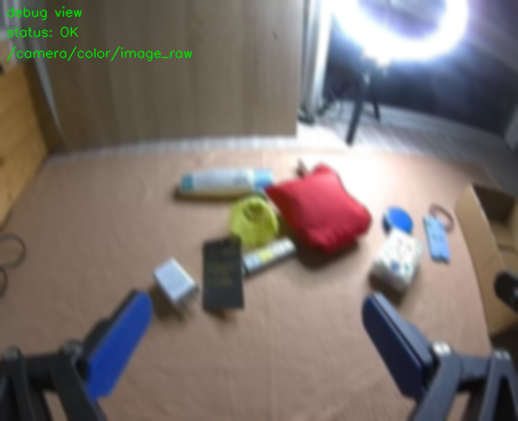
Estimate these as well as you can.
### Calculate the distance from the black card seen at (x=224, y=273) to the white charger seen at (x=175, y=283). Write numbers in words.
six centimetres

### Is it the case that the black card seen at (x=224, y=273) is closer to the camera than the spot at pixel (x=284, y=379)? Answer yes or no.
no

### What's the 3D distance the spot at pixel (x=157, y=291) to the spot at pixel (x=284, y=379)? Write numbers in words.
seventeen centimetres

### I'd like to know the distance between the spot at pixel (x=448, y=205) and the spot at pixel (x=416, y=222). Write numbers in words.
eleven centimetres

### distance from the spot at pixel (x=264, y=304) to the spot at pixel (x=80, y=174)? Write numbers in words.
forty-two centimetres

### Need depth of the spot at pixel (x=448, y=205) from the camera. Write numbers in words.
thirty-six centimetres

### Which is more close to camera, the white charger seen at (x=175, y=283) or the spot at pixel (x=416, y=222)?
the white charger seen at (x=175, y=283)

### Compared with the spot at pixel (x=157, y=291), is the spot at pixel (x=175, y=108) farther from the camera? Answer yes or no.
yes

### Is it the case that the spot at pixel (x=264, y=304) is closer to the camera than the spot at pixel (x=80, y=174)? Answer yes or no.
yes

